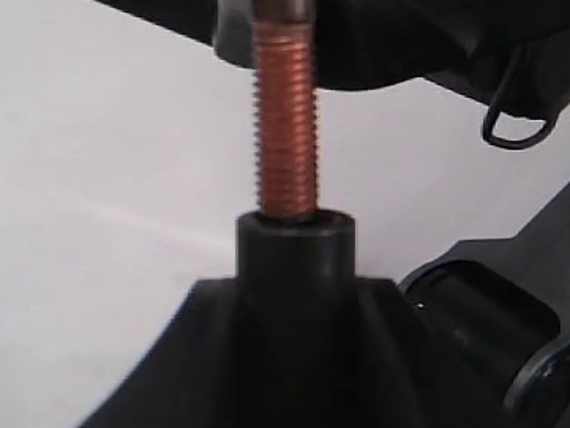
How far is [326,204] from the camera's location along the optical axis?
758mm

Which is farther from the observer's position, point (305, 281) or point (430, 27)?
point (430, 27)

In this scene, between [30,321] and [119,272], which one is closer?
[30,321]

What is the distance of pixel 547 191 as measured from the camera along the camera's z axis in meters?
0.750

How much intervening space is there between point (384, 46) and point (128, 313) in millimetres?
487

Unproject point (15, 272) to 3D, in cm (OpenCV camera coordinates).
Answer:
(-21.0, 4.5, 61.9)

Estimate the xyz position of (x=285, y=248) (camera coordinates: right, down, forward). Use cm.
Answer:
(0.0, 0.5, 10.6)

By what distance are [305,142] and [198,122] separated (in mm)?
629

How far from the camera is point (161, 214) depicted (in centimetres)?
76.2

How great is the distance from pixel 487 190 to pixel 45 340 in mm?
424

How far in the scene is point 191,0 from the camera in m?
0.170

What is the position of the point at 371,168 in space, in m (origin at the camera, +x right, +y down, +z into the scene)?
(0.083, -0.044, 0.742)

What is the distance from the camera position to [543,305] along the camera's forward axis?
0.425 m

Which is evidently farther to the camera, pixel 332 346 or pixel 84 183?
pixel 84 183

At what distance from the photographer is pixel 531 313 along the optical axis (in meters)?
0.425

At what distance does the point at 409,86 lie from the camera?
0.710 meters

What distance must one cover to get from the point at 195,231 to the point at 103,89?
0.163 m

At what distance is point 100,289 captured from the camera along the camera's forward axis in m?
0.630

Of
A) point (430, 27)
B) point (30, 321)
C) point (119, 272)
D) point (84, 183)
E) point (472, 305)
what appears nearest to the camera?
point (430, 27)

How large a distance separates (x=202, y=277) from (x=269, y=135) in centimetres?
59.9

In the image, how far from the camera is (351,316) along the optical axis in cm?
11.0

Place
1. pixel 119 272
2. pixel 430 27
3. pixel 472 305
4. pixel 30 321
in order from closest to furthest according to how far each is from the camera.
1. pixel 430 27
2. pixel 472 305
3. pixel 30 321
4. pixel 119 272

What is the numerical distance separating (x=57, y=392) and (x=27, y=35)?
1.118ft
